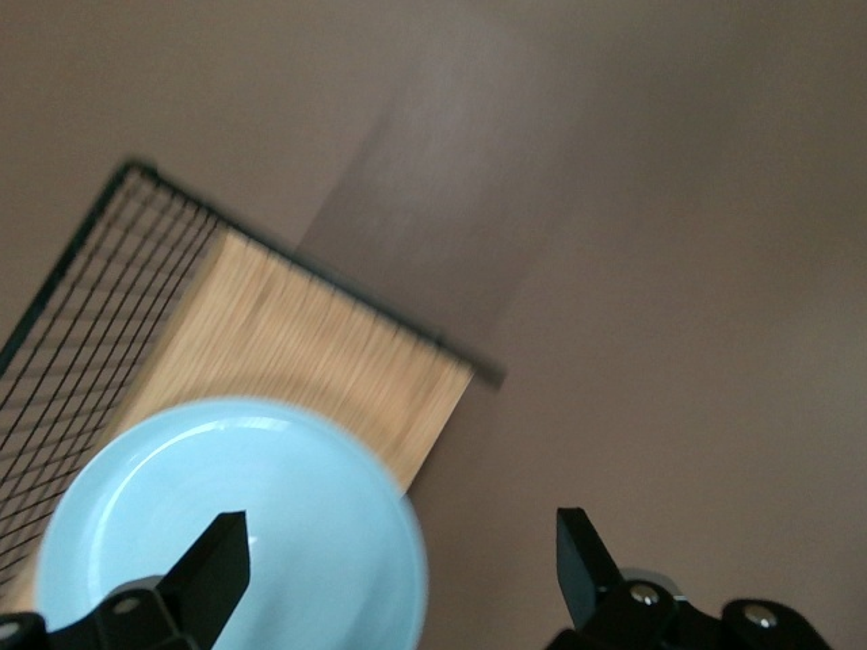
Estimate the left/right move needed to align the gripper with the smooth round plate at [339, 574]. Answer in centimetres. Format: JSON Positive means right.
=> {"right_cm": -3.6}
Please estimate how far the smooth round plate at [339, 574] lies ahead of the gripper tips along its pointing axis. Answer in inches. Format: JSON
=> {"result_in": 3.2}
